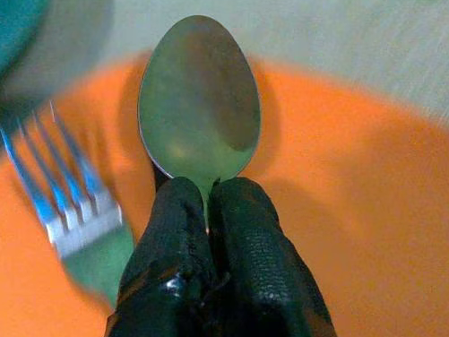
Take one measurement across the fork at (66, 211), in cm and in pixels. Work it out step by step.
Physical size: about 2.4 cm
Edge pixels: (41, 224), (108, 191)
Size in the image = sqrt((108 - 41)^2 + (224 - 191)^2) = 75 px
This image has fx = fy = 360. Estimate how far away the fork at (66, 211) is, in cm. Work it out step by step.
Depth = focal length * physical size / size in the image = 360 * 2.4 / 75 = 11.5 cm
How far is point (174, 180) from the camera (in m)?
0.101
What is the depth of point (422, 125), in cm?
13.3
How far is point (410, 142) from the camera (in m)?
0.130
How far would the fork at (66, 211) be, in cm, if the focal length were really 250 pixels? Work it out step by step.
Depth = focal length * physical size / size in the image = 250 * 2.4 / 75 = 8.0 cm
